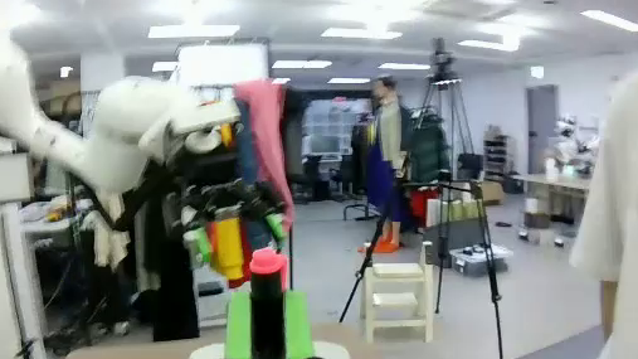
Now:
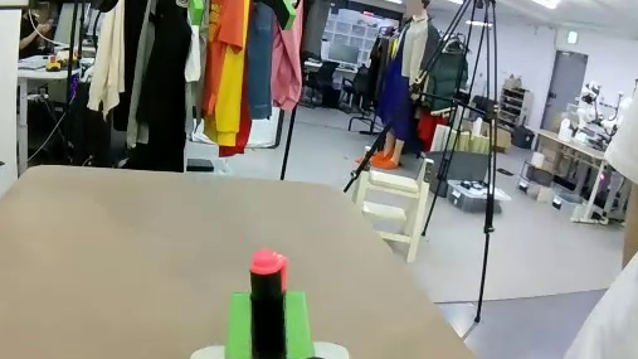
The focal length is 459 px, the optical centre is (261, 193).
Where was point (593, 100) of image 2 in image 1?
[571, 132]
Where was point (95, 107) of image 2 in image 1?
[102, 263]
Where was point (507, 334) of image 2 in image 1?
out of view
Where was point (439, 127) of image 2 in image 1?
[431, 202]
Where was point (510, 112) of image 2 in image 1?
[496, 162]
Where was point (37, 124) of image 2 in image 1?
[46, 270]
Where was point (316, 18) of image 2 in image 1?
[294, 141]
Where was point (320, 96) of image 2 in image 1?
[310, 190]
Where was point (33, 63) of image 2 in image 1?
[33, 214]
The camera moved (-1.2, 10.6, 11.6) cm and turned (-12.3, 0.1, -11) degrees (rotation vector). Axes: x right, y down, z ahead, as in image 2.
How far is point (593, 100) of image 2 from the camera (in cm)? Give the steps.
Same point in image 1: (571, 132)
Lens distortion: too large to triangulate
Depth: about 439.2 cm
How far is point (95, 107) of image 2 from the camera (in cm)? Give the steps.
Same point in image 1: (102, 263)
Lens distortion: too large to triangulate
Depth: about 174.2 cm
